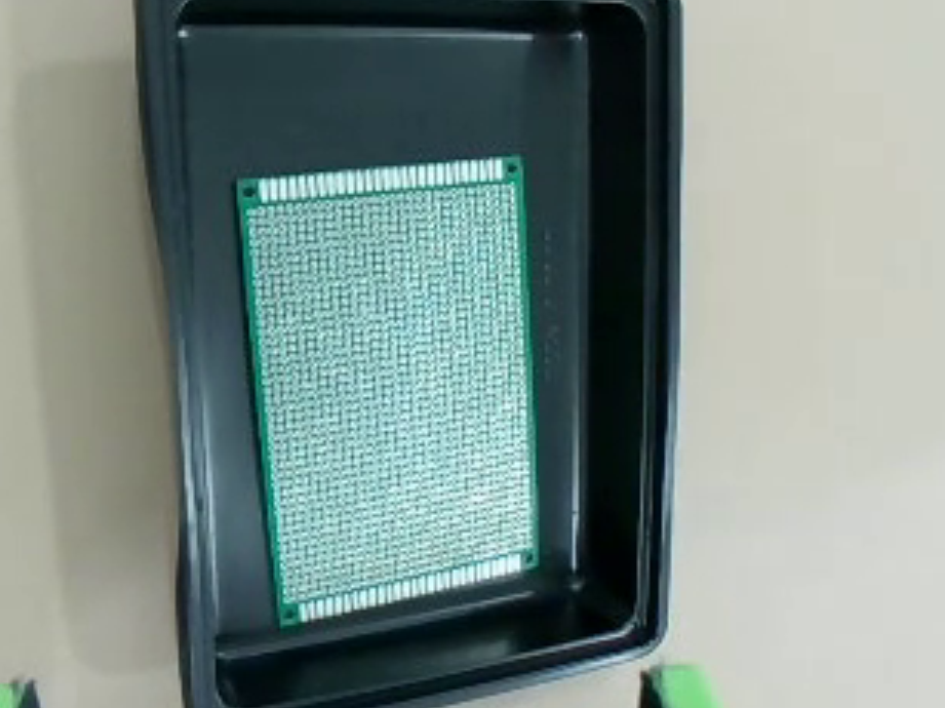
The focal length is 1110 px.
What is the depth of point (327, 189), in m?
0.28
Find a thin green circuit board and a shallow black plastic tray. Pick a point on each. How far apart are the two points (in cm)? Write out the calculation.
Thin green circuit board: pixel (386, 275), depth ≈ 28.8 cm
Shallow black plastic tray: pixel (284, 60), depth ≈ 27.0 cm
Offset across the image ≈ 5.9 cm
Depth offset = 28.8 - 27.0 = 1.8 cm
Total distance = √(offset across the image² + depth offset²) = √(5.9² + 1.8²) = 6.2 cm
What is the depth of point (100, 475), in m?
0.27
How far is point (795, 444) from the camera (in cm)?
35.3
